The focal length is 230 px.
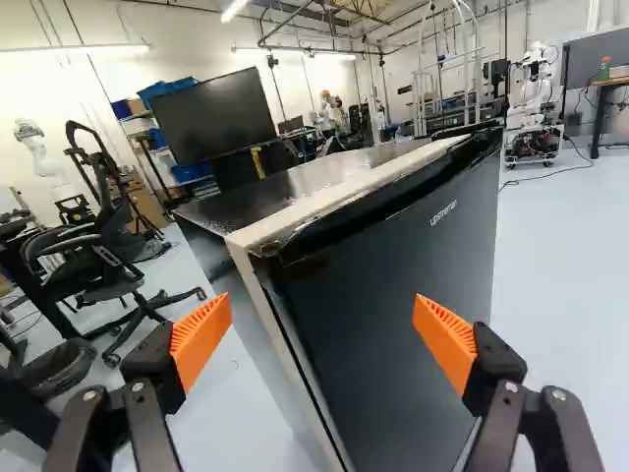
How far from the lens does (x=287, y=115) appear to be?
685.0 cm

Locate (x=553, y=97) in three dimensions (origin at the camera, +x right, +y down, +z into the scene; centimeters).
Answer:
(249.6, -162.9, 245.5)

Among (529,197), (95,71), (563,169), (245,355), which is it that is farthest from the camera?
(95,71)

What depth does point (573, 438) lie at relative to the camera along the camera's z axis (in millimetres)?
81

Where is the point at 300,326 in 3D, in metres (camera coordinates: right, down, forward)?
(-0.020, 0.064, 0.189)

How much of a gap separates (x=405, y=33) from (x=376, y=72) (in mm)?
1251

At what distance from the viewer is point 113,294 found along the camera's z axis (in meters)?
1.149

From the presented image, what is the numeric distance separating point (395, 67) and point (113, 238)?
926.8cm

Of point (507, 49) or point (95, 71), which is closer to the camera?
point (95, 71)

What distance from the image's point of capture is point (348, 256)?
0.663 feet

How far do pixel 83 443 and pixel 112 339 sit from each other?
2.026m

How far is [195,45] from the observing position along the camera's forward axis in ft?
14.807

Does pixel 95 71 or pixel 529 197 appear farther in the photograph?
pixel 95 71

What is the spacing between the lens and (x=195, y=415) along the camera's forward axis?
918 millimetres

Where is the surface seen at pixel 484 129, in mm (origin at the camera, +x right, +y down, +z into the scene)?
(266, -197, 387)

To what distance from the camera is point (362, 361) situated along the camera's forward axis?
0.794 ft

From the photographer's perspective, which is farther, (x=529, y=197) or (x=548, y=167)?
(x=548, y=167)

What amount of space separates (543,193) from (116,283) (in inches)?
124.01

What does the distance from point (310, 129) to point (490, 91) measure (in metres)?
4.826

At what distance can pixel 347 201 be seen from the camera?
8.64 inches

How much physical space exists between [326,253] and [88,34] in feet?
18.881

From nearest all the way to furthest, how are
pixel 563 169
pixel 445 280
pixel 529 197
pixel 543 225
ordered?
pixel 445 280
pixel 543 225
pixel 529 197
pixel 563 169

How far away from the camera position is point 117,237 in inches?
42.78
